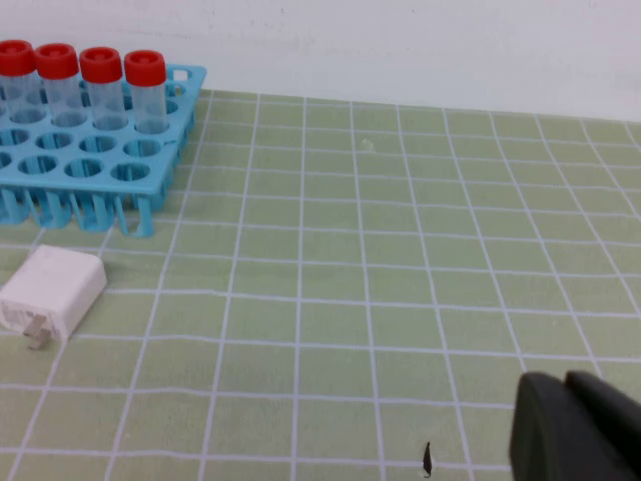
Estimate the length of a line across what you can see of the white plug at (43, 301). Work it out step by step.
True span ≈ 6.3 cm
Opposite edges: (20, 333), (79, 252)
Span in the image = √((79 - 20)² + (333 - 252)²) = 100 px
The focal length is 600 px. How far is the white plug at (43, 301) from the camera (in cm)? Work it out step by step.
Distance from the camera = focal length × true span / span in the image = 600 × 6.3 / 100 = 37.8 cm
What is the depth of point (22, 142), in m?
0.483
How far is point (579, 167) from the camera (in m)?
0.598
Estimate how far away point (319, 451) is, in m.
0.343
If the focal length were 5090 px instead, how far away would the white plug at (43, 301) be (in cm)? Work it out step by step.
Distance from the camera = focal length × true span / span in the image = 5090 × 6.3 / 100 = 320.7 cm
